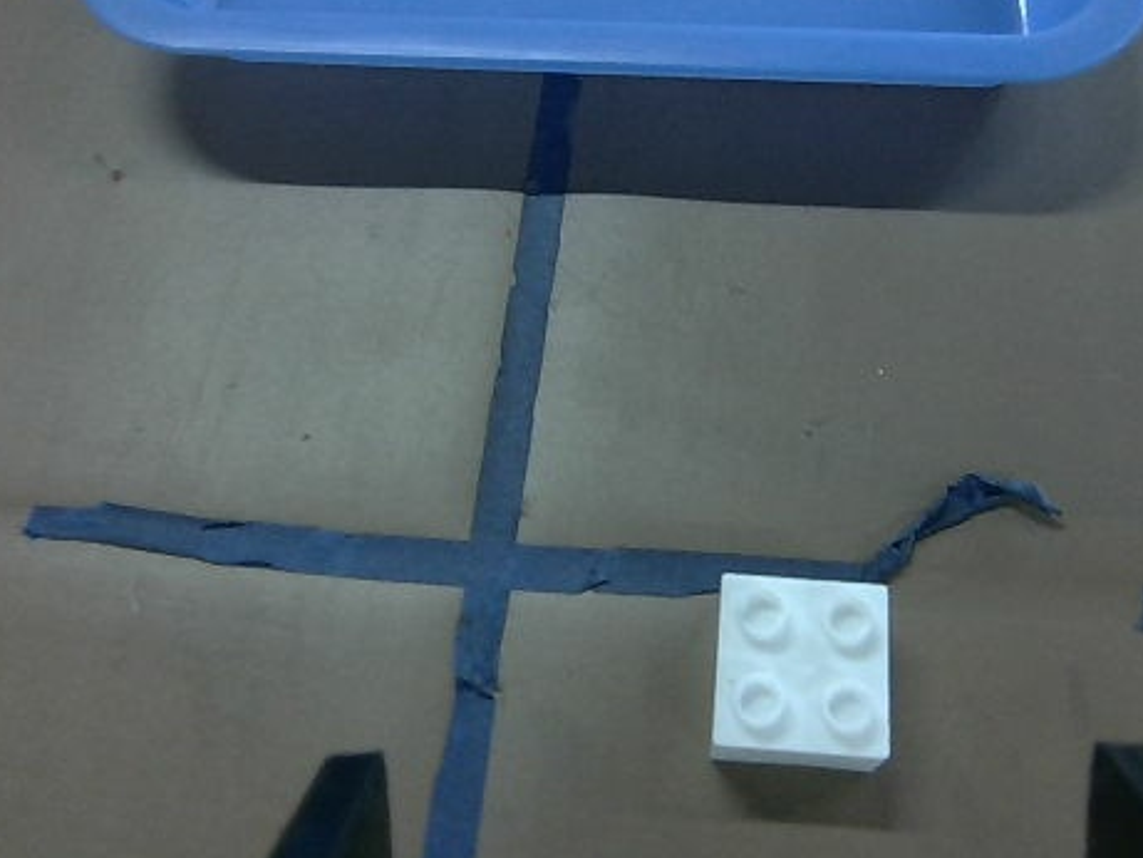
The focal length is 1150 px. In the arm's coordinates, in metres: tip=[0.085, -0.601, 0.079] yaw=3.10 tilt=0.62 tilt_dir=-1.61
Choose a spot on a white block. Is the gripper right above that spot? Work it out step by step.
White block: pixel (804, 645)
Going straight down, the gripper lands at: (716, 839)
Offset right in the image ≈ 0.018 m
Offset up in the image ≈ 0.031 m
Image right, in the arm's axes = (cos(yaw), sin(yaw)) = (cos(3.10), sin(3.10)) = (-0.999, 0.042)
Image up, in the arm's axes = (-sin(yaw), cos(yaw)) = (-0.042, -0.999)
Move = offset right * image right + offset up * image up = 0.018 * (-0.999, 0.042) + 0.031 * (-0.042, -0.999) = (-0.019, -0.030) m
Target = tip + move = (0.085, -0.601) + (-0.019, -0.030) = (0.066, -0.631) m
Distance to move = sqrt((-0.019)^2 + (-0.030)^2) = 0.036 m
Lined up (within 0.02 m)? 0.036 >= 0.02, so no
